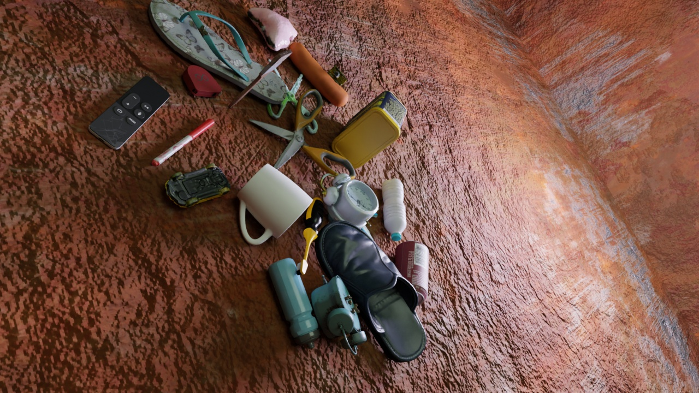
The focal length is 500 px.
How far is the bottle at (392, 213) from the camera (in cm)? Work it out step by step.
Opposite edges: (391, 179), (396, 241)
Actual size across the line of sight ≈ 12.5 cm
Apparent size = sqrt((396 - 391)^2 + (241 - 179)^2) = 62 px
Distance = focal length * actual size / apparent size = 500 * 12.5 / 62 = 100.8 cm
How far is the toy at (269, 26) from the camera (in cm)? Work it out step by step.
Opposite edges: (255, 7), (283, 49)
Actual size across the line of sight ≈ 10.1 cm
Apparent size = sqrt((283 - 255)^2 + (49 - 7)^2) = 50 px
Distance = focal length * actual size / apparent size = 500 * 10.1 / 50 = 101.0 cm
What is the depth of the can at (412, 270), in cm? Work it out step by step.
Opposite edges: (420, 242), (418, 304)
Actual size across the line of sight ≈ 11.3 cm
Apparent size = sqrt((420 - 418)^2 + (304 - 242)^2) = 62 px
Distance = focal length * actual size / apparent size = 500 * 11.3 / 62 = 91.1 cm
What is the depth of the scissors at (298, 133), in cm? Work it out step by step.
Opposite edges: (309, 90), (353, 177)
Actual size across the line of sight ≈ 17.9 cm
Apparent size = sqrt((353 - 309)^2 + (177 - 90)^2) = 97 px
Distance = focal length * actual size / apparent size = 500 * 17.9 / 97 = 92.3 cm
